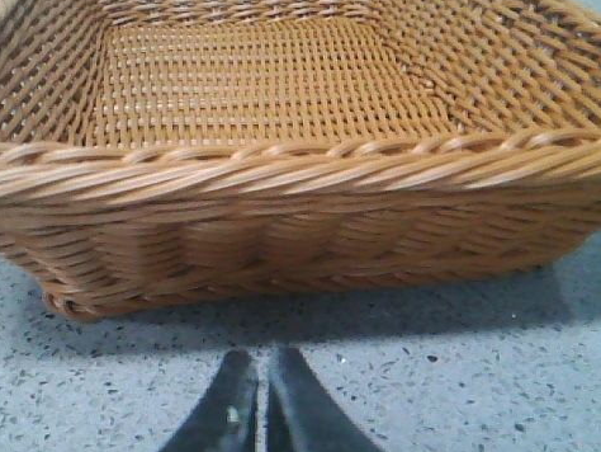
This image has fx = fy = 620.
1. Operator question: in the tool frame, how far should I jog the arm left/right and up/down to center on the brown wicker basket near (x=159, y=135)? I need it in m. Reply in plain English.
It's 0.042 m left and 0.020 m up.
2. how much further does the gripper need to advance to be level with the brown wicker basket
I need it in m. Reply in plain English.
The brown wicker basket: 0.182 m.
